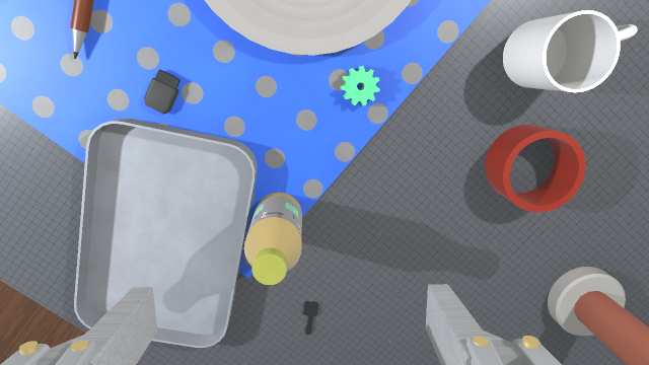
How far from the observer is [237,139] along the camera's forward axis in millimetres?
484

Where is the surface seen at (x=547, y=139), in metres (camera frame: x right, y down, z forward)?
(0.261, -0.051, 0.502)

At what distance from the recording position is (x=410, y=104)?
484 mm

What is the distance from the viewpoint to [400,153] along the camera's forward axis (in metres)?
0.50

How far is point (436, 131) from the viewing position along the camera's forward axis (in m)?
0.49

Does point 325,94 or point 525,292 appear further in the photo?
point 525,292

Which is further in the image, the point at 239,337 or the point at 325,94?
the point at 239,337

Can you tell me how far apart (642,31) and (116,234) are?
641 millimetres

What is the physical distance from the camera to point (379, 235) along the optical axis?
1.723 ft

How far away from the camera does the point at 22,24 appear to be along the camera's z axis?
44.2 centimetres

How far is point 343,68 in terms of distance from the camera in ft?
1.53

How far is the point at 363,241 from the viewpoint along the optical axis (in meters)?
0.53

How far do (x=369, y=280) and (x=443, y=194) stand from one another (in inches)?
5.60

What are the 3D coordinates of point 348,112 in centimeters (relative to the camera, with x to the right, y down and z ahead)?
(2.7, -7.9, 48.1)

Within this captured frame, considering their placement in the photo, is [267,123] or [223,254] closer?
[267,123]

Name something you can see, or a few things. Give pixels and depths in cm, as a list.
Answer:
- gear (366, 86): 45.7 cm
- bottle (274, 237): 39.4 cm
- mug (568, 51): 46.9 cm
- plug (162, 91): 45.6 cm
- key (310, 313): 54.6 cm
- tray (163, 226): 50.4 cm

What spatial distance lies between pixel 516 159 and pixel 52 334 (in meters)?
1.45

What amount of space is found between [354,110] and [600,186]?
0.32m
